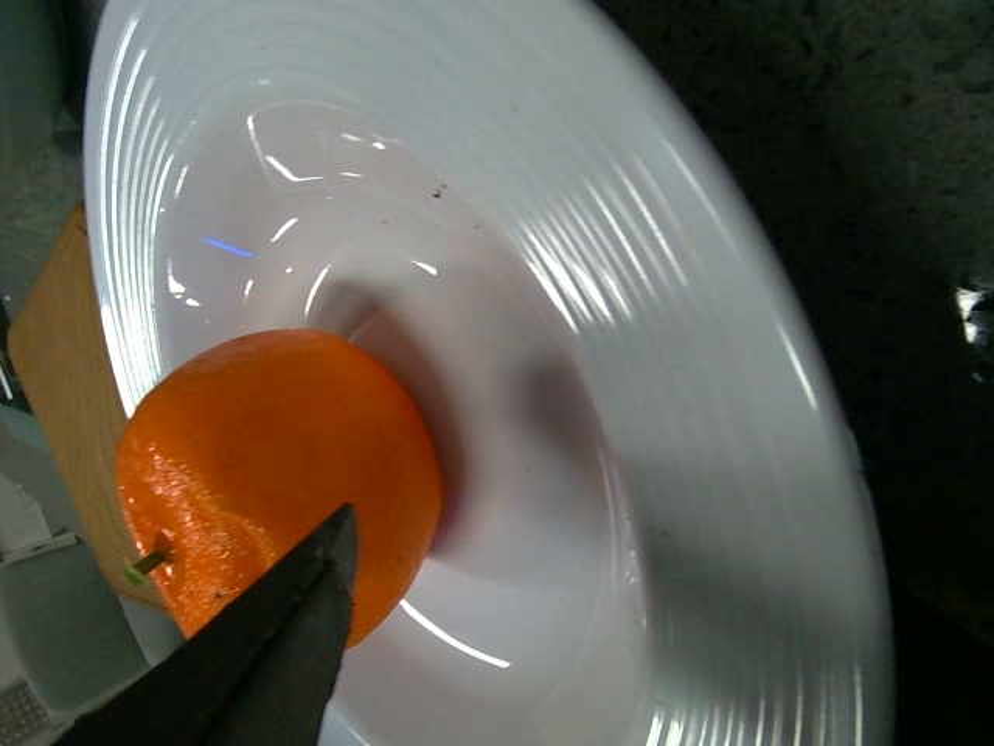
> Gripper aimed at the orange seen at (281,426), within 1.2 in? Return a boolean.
False
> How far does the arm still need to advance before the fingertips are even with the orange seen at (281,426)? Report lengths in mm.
22 mm.
